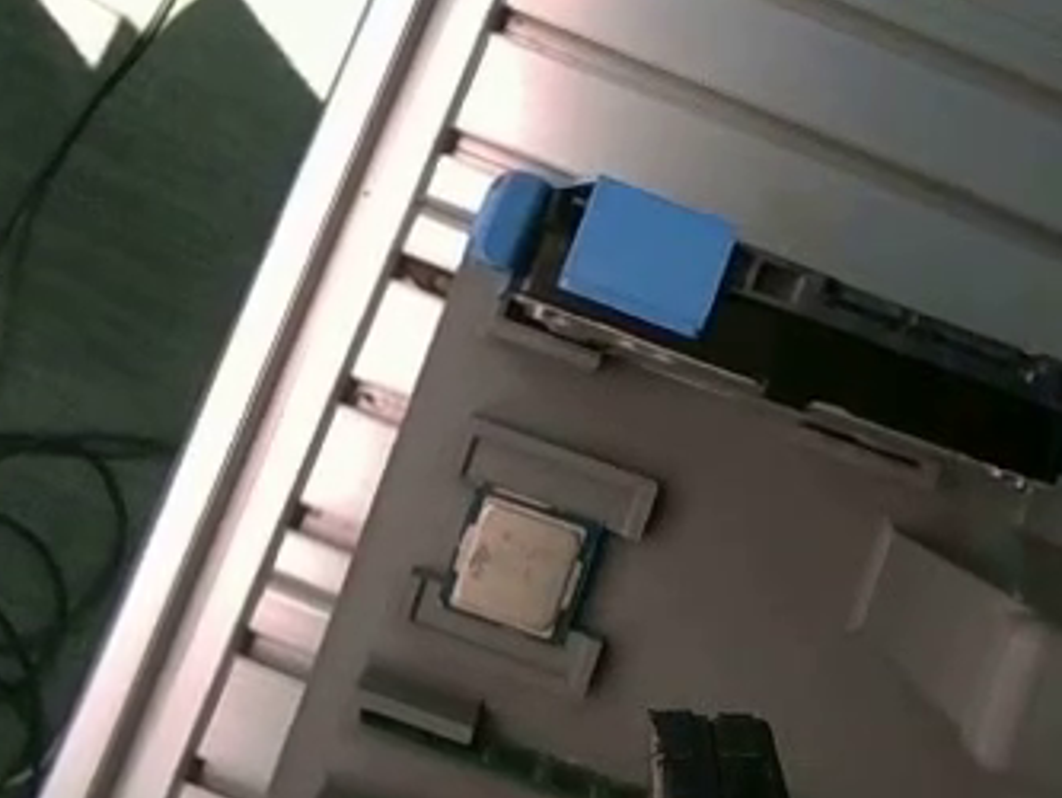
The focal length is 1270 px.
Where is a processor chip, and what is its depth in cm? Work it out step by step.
Position in the image: (524, 569)
Edge pixels: (459, 548), (574, 586)
Size in the image = sqrt((574 - 459)^2 + (586 - 548)^2) = 121 px
Physical size ≈ 3.4 cm
Depth = focal length * physical size / size in the image = 1270 * 3.4 / 121 = 35.7 cm
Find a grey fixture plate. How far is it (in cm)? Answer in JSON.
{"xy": [776, 588], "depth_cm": 36.5}
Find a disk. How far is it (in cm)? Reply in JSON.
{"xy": [824, 336], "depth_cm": 22.1}
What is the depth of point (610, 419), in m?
0.36
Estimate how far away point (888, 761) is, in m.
0.36
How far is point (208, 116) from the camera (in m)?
1.21
